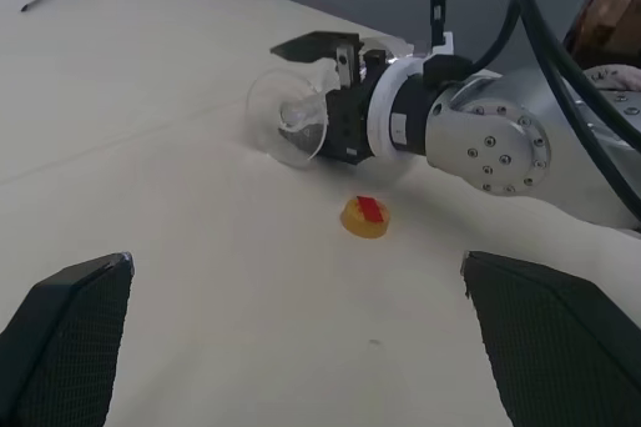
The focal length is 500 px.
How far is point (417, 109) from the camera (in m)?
0.303
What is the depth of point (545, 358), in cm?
7.5
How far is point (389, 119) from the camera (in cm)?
32.0
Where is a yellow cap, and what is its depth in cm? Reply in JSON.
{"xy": [366, 219], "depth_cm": 32.6}
